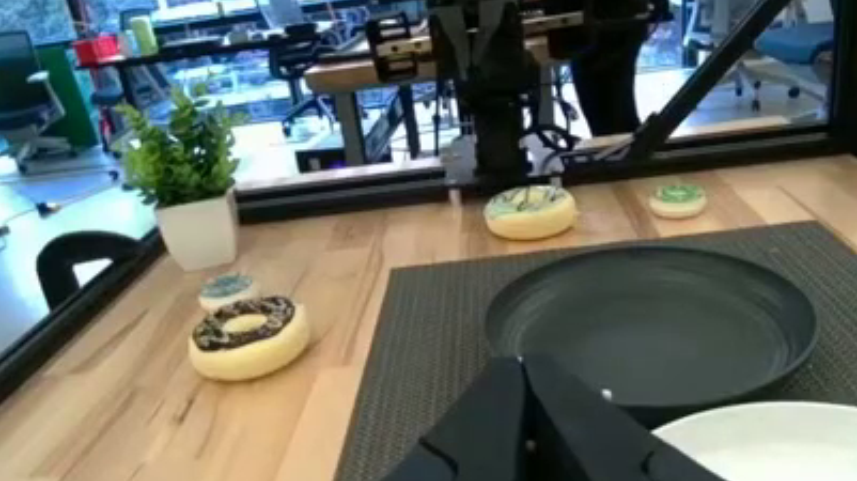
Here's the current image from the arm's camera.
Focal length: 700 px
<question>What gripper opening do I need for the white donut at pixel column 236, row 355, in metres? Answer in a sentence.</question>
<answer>A grasp on the white donut at pixel column 236, row 355 requires a jaw opening of about 0.080 metres.</answer>
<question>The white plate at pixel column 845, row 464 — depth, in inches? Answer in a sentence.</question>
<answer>The range from the camera to the white plate at pixel column 845, row 464 is 12.0 inches.</answer>
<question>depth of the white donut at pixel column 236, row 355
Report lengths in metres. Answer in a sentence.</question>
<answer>From where the picture was taken, the white donut at pixel column 236, row 355 is about 0.449 metres away.</answer>
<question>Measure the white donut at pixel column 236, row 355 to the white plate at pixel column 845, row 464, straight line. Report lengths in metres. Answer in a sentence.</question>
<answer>The vector from the white donut at pixel column 236, row 355 to the white plate at pixel column 845, row 464 has a length of 0.349 metres.</answer>
